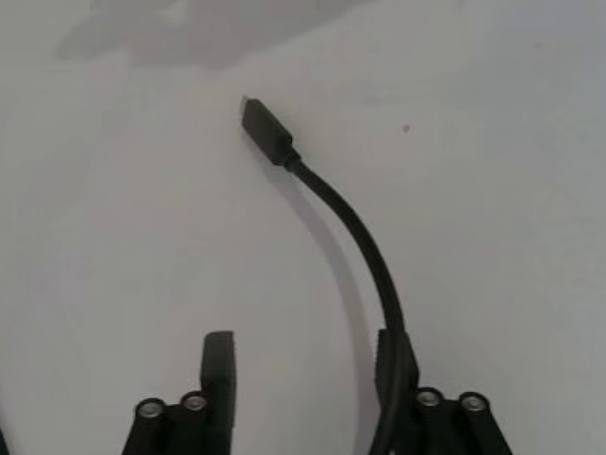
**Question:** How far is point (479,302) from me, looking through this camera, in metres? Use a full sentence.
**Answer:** The distance from the camera to point (479,302) is 0.184 m.

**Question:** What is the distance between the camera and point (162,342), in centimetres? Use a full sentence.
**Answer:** Point (162,342) sits 20.1 cm from the camera.

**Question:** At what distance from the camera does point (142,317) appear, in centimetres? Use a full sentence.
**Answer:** In this image, the depth of point (142,317) is roughly 20.8 cm.

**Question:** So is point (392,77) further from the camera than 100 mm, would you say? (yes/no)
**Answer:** yes

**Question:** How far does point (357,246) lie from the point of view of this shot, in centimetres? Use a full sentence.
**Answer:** From where the picture was taken, point (357,246) is about 20.5 cm away.

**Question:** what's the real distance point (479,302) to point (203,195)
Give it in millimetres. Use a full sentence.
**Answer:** Measured in 3D, the distance from point (479,302) to point (203,195) is 108 mm.

